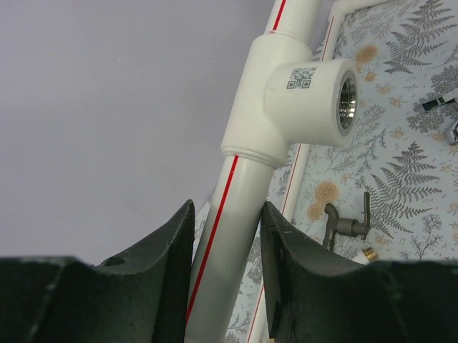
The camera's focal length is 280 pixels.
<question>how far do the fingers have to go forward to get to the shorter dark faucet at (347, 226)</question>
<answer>The shorter dark faucet at (347, 226): 14.0 centimetres.</answer>
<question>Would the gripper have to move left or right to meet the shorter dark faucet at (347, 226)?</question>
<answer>I'm going with right.</answer>
